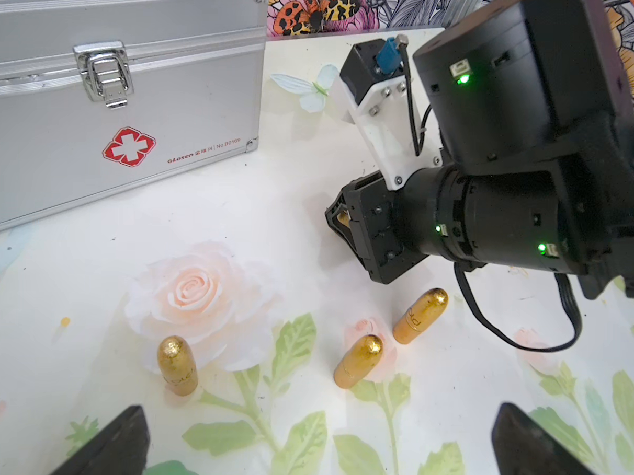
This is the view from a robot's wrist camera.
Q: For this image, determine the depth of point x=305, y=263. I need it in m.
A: Maybe 0.330m.
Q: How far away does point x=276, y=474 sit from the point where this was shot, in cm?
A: Depth: 23.9cm.
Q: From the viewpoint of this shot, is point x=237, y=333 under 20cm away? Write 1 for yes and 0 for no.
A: 0
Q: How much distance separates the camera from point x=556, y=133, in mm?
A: I'd say 139mm.
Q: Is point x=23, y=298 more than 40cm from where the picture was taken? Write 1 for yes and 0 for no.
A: 0
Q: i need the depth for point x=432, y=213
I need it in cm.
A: The depth is 21.2cm.
